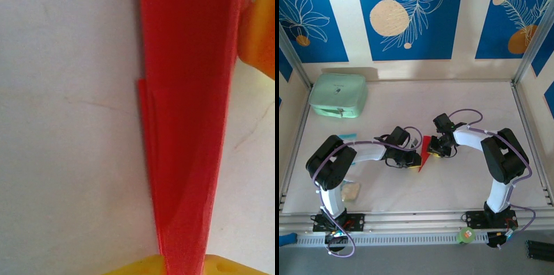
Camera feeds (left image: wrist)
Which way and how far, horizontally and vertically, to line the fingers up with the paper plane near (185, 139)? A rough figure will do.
right: 0cm; up: 4cm
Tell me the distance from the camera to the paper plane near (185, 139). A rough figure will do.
about 9cm
